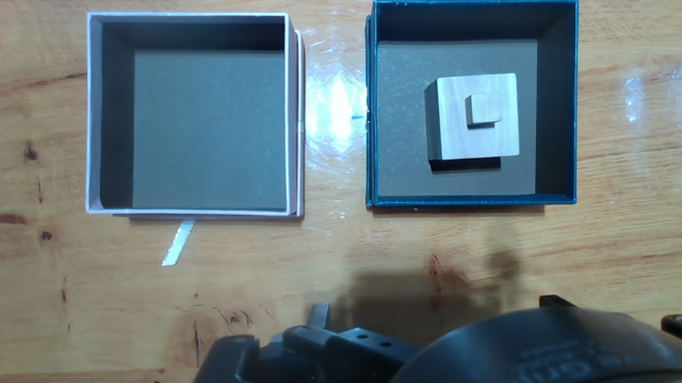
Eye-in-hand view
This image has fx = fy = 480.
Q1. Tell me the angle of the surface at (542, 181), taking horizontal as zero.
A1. around 87°

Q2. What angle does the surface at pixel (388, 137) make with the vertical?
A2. around 89°

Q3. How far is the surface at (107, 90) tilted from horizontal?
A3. around 89°

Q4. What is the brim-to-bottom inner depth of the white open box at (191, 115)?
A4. around 0.074 m

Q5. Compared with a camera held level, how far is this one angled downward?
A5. around 89°

